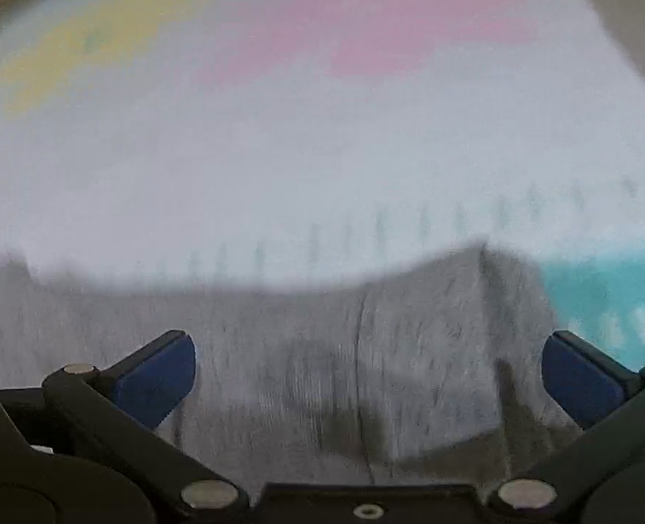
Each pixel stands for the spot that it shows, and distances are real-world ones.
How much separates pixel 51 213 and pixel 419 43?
318 mm

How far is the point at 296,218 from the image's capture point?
0.31m

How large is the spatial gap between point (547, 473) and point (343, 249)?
225 mm

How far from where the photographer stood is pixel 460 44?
36.8cm

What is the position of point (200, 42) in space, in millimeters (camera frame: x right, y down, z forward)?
(-124, -213, 493)

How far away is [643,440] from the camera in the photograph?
0.219 feet

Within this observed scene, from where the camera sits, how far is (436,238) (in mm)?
270

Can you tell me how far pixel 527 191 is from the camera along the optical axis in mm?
268

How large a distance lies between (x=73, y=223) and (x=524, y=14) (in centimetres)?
38.3

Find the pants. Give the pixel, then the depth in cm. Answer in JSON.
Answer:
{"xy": [337, 339], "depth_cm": 22.4}

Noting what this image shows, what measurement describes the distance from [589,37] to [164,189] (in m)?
0.33

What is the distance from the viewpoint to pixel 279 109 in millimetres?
380

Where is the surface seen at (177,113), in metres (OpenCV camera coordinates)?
(-0.121, -0.119, 0.421)

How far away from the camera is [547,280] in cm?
23.2

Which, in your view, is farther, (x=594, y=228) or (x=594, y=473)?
(x=594, y=228)

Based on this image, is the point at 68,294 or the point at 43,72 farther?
the point at 43,72

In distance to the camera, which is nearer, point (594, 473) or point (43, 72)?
point (594, 473)

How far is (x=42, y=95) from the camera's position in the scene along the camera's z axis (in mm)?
555
